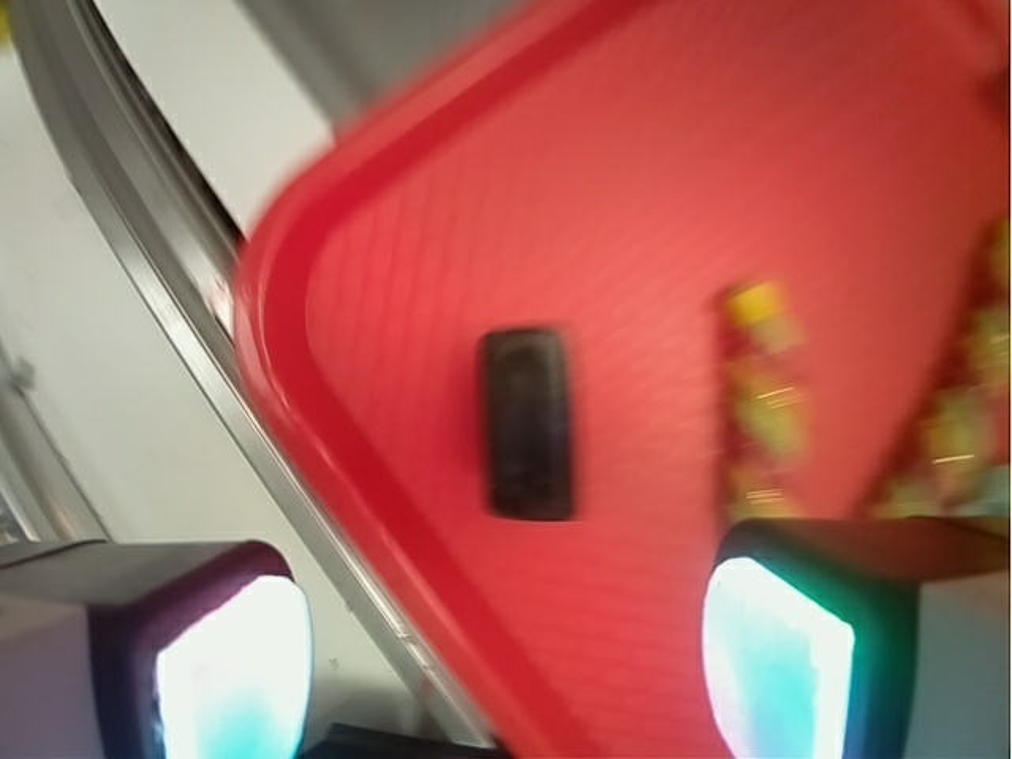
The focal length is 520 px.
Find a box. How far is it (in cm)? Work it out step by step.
Pixel: (528, 421)
Opposite edges: (521, 328), (535, 521)
Apparent size = √((535 − 521)² + (521 − 328)²) = 194 px
Real size ≈ 6.2 cm
Distance = focal length × real size ÷ apparent size = 520 × 6.2 ÷ 194 = 16.6 cm
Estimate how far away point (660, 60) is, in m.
0.19
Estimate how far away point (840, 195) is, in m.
0.19
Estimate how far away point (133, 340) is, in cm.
20.4
